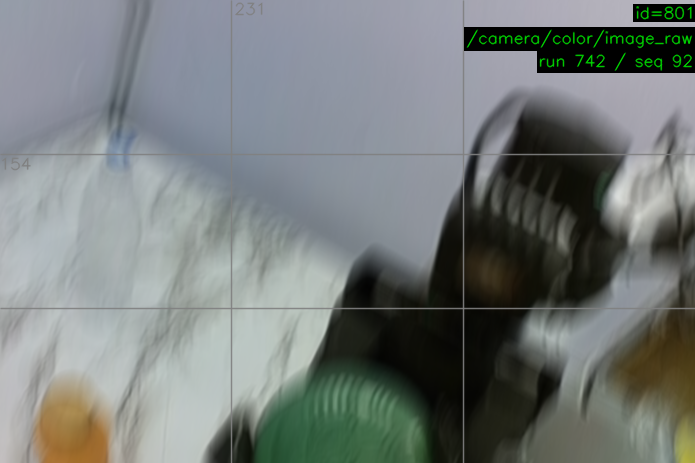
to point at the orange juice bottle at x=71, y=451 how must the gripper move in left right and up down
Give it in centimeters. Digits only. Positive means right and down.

-19.7, +18.3

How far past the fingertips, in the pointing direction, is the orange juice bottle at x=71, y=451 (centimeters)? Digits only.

9.7

